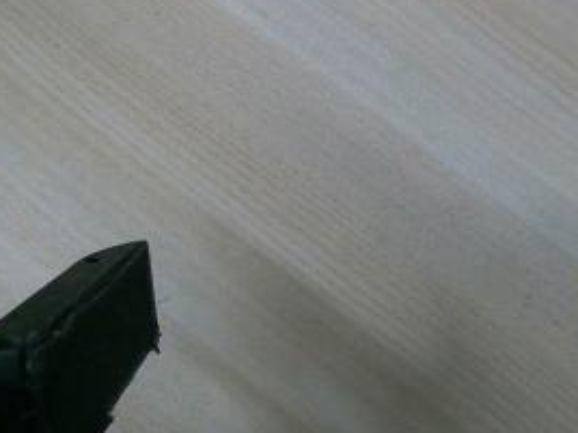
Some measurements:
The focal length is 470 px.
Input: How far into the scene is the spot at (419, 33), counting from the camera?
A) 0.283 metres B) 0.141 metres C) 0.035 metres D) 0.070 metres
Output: B)
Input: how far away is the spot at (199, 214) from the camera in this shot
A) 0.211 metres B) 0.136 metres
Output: B)
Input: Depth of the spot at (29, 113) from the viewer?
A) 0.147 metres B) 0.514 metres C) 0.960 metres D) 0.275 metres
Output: A)
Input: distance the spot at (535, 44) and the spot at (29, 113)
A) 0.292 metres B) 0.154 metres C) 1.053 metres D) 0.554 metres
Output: B)
